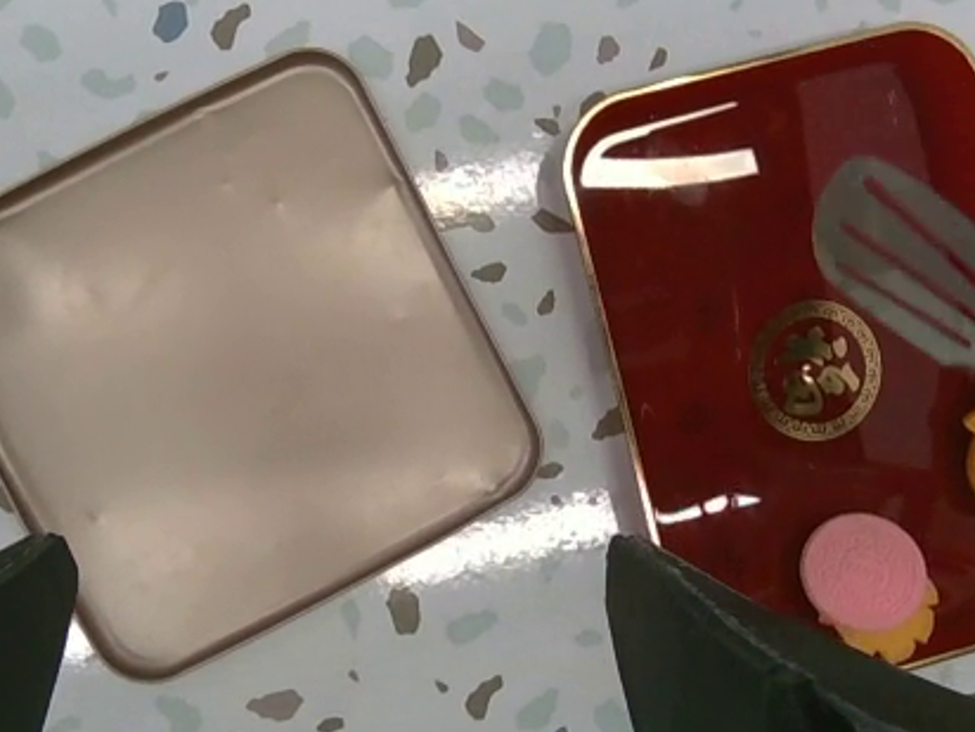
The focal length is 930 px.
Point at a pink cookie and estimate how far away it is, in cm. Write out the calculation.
Location: (862, 564)
Edges: (801, 573), (926, 573)
Span in pixels = 926 − 801 = 125 px
True span ≈ 4.5 cm
Depth = focal length × true span ÷ span in pixels = 930 × 4.5 ÷ 125 = 33.5 cm
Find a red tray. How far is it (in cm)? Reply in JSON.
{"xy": [694, 174], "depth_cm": 35.6}
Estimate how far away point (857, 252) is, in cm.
36.2
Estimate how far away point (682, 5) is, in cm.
35.6
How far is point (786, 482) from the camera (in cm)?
36.3
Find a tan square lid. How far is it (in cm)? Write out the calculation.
Location: (216, 351)
Edges: (107, 141), (340, 588)
Span in pixels = √((340 − 107)² + (588 − 141)²) = 504 px
True span ≈ 18.9 cm
Depth = focal length × true span ÷ span in pixels = 930 × 18.9 ÷ 504 = 34.9 cm
